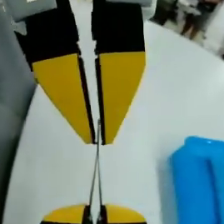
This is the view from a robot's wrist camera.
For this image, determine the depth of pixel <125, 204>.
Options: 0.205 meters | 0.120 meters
0.205 meters
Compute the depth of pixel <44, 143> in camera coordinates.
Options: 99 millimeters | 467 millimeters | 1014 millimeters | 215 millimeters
215 millimeters
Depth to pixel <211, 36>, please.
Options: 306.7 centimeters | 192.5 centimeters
306.7 centimeters
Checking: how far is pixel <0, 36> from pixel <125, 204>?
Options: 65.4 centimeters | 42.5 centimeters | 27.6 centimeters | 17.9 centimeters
27.6 centimeters
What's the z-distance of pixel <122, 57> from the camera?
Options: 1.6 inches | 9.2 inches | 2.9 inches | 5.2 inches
2.9 inches
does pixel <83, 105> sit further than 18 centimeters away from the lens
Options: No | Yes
No
